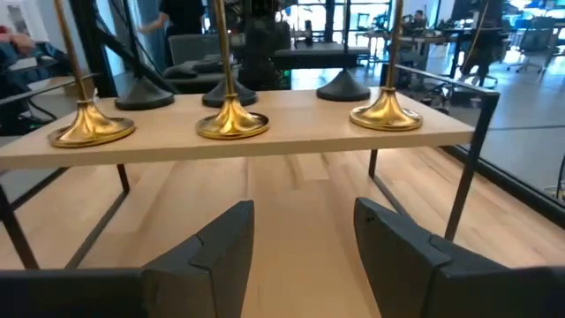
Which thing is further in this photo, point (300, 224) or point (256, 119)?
point (300, 224)

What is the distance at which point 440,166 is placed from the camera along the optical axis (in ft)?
1.644

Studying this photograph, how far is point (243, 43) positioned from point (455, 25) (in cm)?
527.9

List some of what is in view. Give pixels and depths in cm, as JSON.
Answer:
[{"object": "black bases", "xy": [145, 93], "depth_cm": 35.3}, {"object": "gold bases", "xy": [231, 123], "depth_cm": 24.1}]

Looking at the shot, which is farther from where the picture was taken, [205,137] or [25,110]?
[25,110]

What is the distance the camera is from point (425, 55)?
15.526ft

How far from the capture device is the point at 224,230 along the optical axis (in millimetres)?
75

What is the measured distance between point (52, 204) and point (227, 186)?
260 millimetres

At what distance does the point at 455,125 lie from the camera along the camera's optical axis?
257 millimetres

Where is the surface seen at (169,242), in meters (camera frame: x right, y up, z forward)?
(-0.133, -0.098, 0.346)

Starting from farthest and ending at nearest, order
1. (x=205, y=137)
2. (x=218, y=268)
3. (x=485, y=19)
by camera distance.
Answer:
(x=485, y=19) → (x=205, y=137) → (x=218, y=268)

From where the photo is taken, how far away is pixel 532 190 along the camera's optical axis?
39.3 centimetres

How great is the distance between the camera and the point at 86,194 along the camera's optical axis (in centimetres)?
44.6

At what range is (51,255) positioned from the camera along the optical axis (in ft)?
1.071

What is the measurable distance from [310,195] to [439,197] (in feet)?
0.612

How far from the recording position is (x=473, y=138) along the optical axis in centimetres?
24.1

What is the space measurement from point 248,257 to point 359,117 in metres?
0.203

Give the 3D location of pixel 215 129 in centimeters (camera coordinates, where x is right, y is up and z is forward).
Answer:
(-5.4, 2.7, 24.1)
